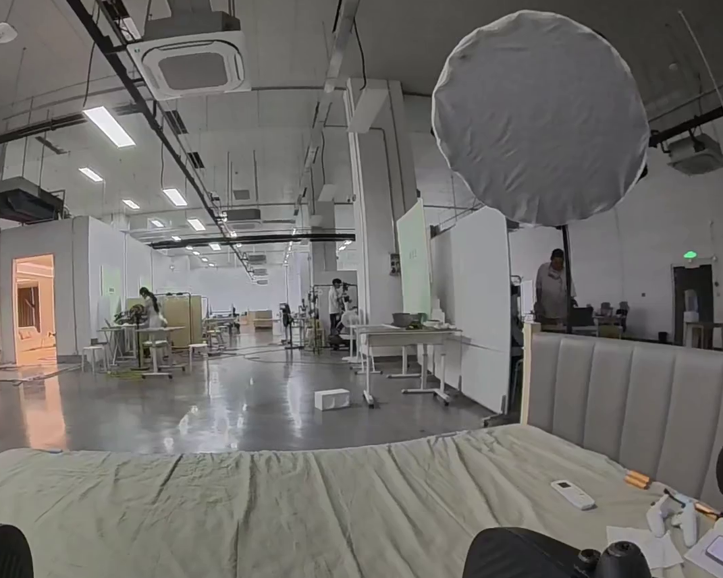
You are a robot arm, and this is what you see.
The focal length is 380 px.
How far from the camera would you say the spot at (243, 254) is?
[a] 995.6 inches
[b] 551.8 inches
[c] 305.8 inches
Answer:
[c] 305.8 inches
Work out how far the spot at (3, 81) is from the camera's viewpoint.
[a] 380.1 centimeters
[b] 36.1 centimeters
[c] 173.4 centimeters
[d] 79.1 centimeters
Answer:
[a] 380.1 centimeters
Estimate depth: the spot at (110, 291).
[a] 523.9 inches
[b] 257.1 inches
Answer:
[b] 257.1 inches
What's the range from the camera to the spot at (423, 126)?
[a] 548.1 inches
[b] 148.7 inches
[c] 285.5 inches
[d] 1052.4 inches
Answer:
[c] 285.5 inches
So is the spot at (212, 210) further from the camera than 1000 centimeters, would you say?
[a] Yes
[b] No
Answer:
[b] No
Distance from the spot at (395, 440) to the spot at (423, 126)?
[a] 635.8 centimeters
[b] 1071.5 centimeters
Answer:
[a] 635.8 centimeters
